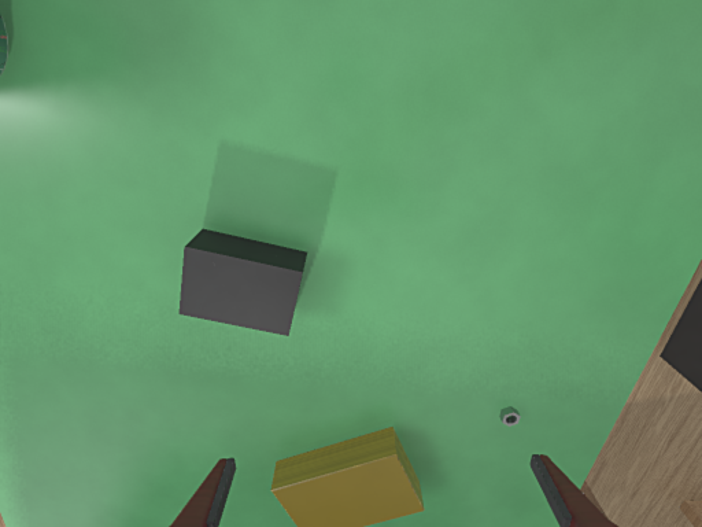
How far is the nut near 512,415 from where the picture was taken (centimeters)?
about 30.3 cm

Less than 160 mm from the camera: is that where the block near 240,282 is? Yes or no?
no

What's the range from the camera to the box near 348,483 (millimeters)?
about 302 mm

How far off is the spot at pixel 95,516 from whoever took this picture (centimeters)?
about 35.8 cm

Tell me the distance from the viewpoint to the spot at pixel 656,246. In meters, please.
about 0.252 m

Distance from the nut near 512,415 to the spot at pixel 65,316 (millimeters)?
about 334 mm

